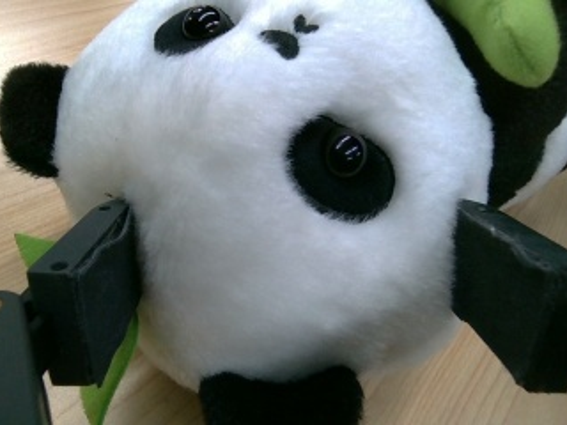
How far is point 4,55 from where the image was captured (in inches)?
8.22

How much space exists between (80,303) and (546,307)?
7.6 centimetres

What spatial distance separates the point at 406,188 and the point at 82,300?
0.211ft

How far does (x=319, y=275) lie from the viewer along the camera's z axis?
78mm

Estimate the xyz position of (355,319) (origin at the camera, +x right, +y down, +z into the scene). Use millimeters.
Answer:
(14, 21, 76)

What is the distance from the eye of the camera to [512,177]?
0.099 meters

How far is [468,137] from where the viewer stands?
8.6 centimetres

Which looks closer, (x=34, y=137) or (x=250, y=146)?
(x=250, y=146)

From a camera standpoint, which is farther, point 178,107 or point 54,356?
point 178,107

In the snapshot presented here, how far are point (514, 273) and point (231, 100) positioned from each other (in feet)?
0.207

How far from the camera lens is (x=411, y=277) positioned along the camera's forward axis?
8.1 centimetres

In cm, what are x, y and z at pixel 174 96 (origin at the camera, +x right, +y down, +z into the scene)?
(-2.3, -2.5, 8.0)

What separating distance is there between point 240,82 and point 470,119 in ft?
0.182

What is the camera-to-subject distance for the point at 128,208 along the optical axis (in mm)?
87

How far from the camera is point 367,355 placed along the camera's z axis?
0.264 ft

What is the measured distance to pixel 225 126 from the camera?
78mm

